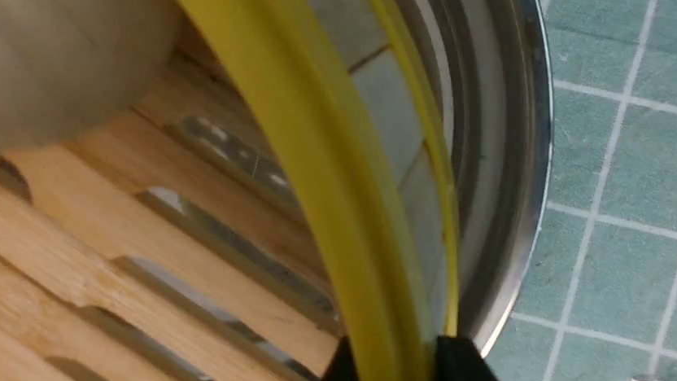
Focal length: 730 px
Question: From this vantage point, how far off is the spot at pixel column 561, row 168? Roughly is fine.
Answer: 29 cm.

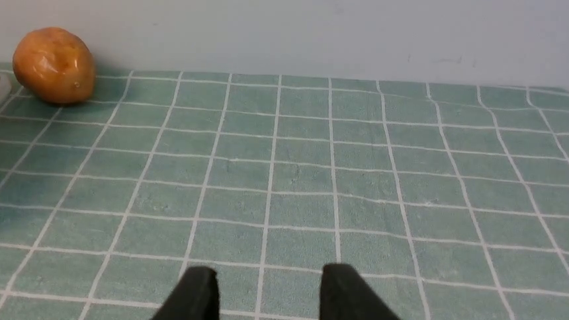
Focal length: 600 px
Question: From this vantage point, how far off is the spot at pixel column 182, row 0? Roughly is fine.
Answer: 55 cm.

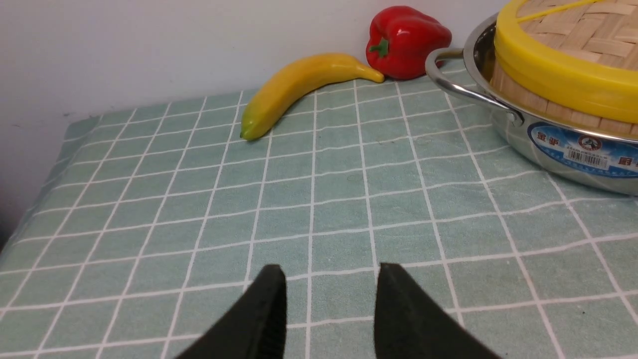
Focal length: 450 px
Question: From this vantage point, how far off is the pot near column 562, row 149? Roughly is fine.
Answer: 31 cm.

